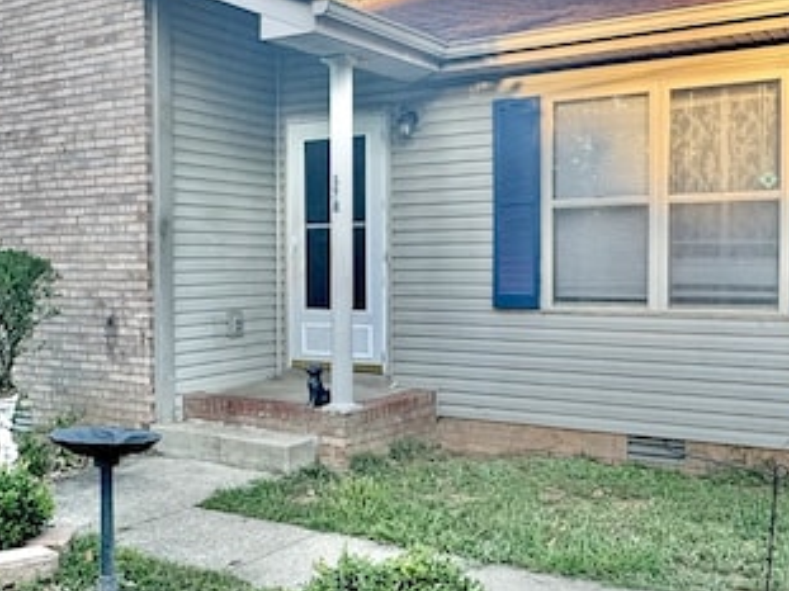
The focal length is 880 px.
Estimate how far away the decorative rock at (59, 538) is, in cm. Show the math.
Edge pixels: (29, 542), (82, 527)
Real size ≈ 26.5 cm
Size in the image = √((82 − 29)² + (542 − 527)²) = 55 px
Distance from the camera = focal length × real size ÷ size in the image = 880 × 26.5 ÷ 55 = 424.0 cm
